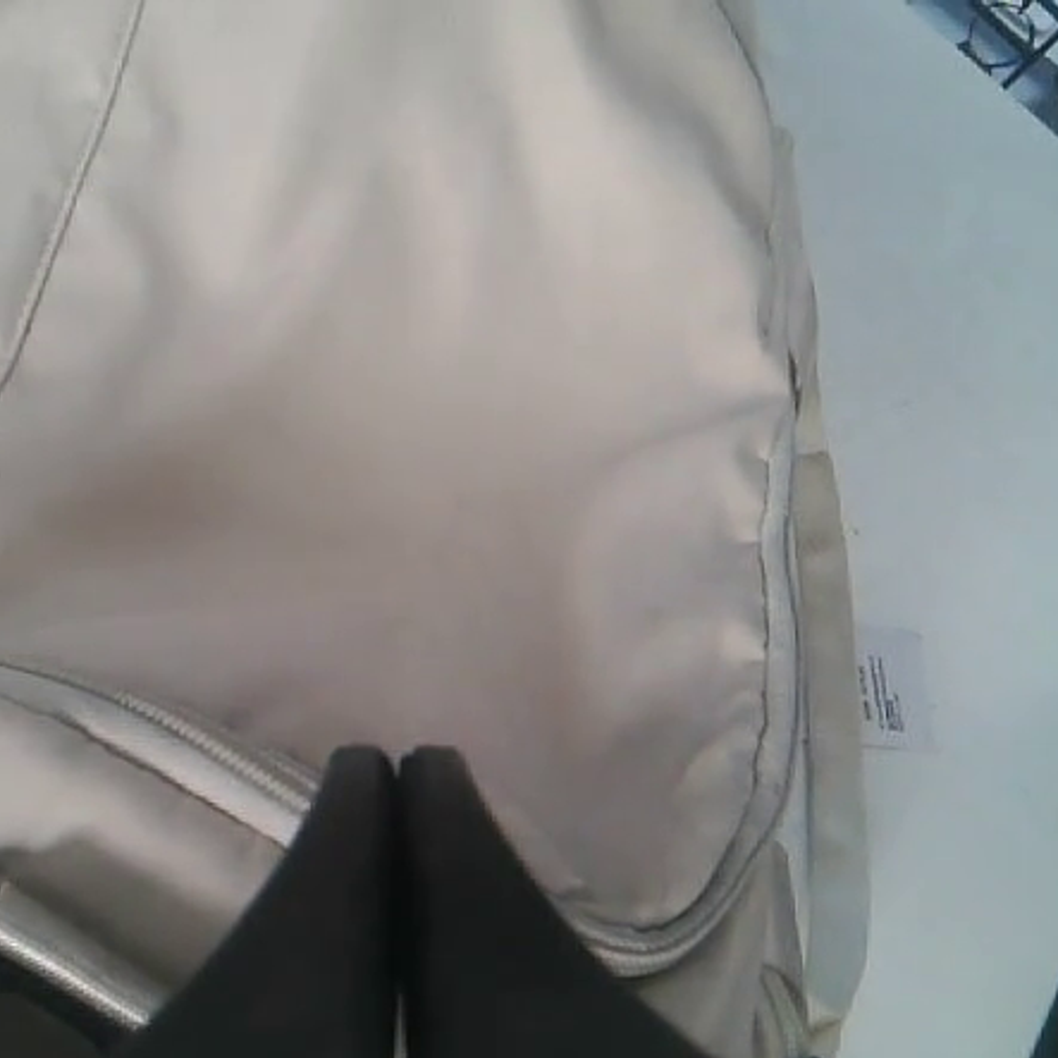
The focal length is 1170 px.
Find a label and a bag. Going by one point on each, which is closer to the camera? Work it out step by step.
Label: pixel (889, 662), depth ≈ 47.7 cm
Bag: pixel (316, 376), depth ≈ 35.2 cm
Compare the depths: 35.2 < 47.7
Answer: bag
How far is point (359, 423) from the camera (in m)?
0.352
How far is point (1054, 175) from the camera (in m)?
0.687
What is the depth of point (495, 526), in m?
0.352
